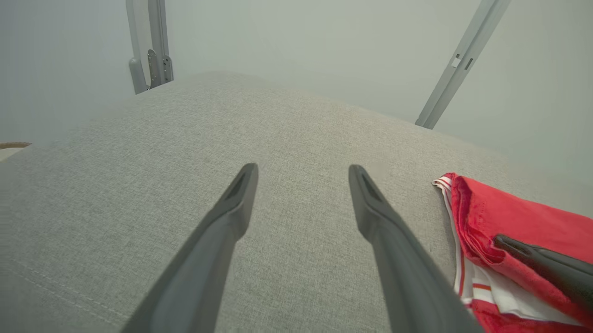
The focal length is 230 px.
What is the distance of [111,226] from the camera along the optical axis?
0.618 feet

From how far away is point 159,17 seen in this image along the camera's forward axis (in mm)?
778

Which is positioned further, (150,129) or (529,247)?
(150,129)

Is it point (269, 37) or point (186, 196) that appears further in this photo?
point (269, 37)

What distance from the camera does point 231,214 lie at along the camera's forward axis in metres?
0.074

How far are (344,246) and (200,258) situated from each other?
6.82 inches

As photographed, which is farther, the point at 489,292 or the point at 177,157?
the point at 177,157

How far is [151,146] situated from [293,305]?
23.0cm

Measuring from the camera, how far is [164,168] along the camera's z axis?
24.1 centimetres

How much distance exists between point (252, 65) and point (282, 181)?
689mm

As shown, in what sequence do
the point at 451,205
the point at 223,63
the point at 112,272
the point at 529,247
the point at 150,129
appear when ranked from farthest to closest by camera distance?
the point at 223,63 > the point at 150,129 > the point at 451,205 > the point at 529,247 > the point at 112,272

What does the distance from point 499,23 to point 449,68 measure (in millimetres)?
162

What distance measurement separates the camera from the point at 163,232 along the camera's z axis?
0.633 ft

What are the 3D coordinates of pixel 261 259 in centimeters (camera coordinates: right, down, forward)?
(-3.0, 8.6, 19.1)

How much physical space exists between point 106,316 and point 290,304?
5.15 inches

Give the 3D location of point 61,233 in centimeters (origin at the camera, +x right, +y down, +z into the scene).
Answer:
(-19.8, 6.4, 17.9)

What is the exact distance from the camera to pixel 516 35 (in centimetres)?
60.3

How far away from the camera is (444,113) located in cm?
76.5

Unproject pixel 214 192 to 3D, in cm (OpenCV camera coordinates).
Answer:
(-8.3, 3.4, 22.8)

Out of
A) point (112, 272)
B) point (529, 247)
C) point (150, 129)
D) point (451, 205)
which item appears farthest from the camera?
point (150, 129)

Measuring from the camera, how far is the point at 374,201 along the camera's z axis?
0.260 feet

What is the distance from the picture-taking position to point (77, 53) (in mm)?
565

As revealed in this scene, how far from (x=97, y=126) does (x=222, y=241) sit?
32.0 centimetres
